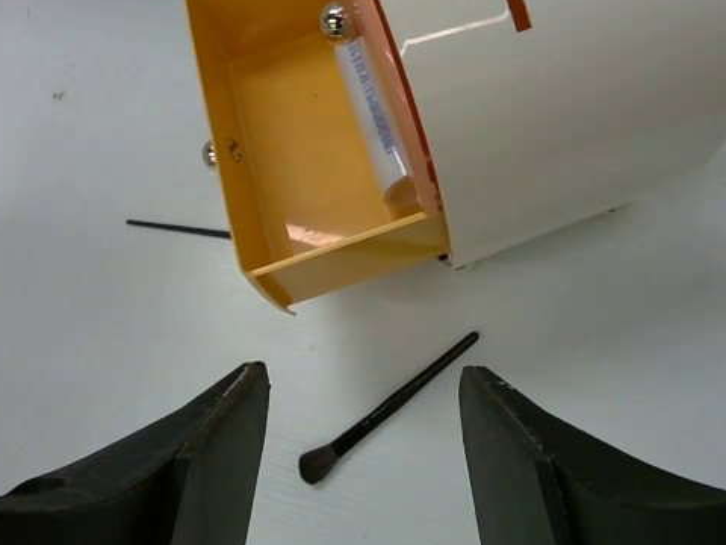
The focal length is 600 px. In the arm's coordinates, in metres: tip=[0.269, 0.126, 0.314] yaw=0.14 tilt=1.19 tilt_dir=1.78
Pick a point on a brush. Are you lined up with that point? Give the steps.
Brush: pixel (397, 401)
Spot straight below the gripper: (449, 454)
Offset right in the picture ≈ -0.037 m
Offset up in the picture ≈ 0.040 m
Picture right, in the arm's axes = (cos(yaw), sin(yaw)) = (cos(0.14), sin(0.14)) = (0.990, 0.140)
Picture up, in the arm's axes = (-sin(yaw), cos(yaw)) = (-0.140, 0.990)
Move = offset right * picture right + offset up * picture up = -0.037 * (0.990, 0.140) + 0.040 * (-0.140, 0.990) = (-0.042, 0.034) m
New position = tip + move = (0.269, 0.126) + (-0.042, 0.034) = (0.227, 0.160) m
Length of the move = sqrt((-0.042)^2 + 0.034^2) = 0.054 m
Lined up (within 0.02 m)? 0.054 >= 0.02, so no
